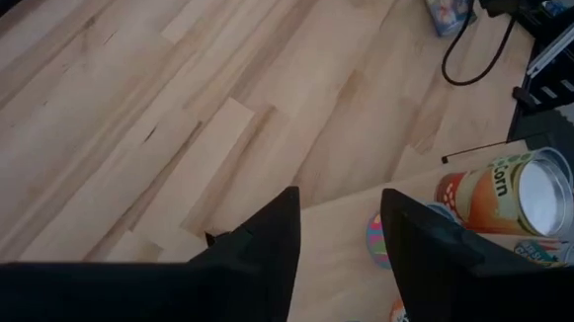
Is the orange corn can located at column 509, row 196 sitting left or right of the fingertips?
My answer: right.
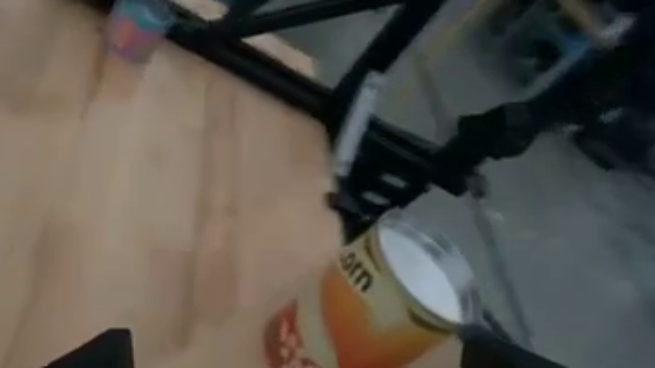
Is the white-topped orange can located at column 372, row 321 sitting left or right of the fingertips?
My answer: right.
